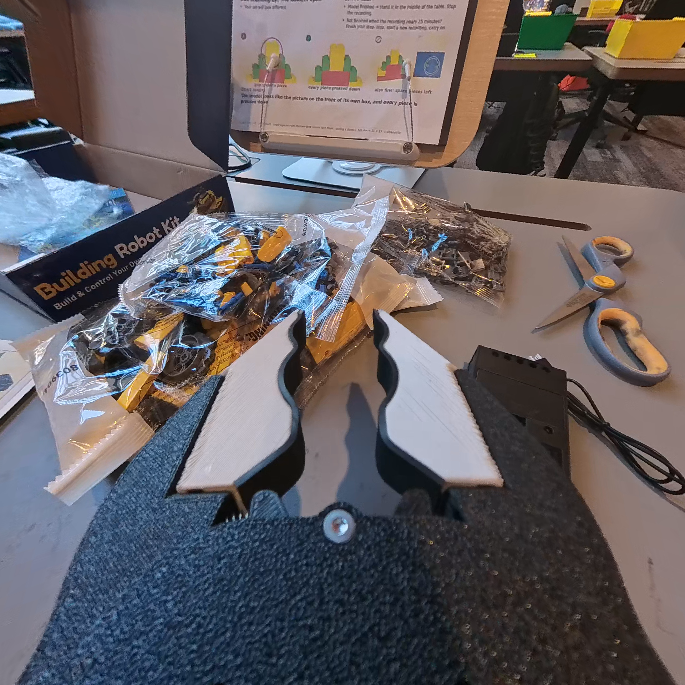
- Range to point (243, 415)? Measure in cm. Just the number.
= 7.9
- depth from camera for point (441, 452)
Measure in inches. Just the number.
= 2.7
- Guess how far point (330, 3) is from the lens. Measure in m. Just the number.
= 0.335
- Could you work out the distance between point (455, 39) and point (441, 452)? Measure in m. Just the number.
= 0.455
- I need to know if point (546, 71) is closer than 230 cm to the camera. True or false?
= True
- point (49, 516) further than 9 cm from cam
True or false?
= True
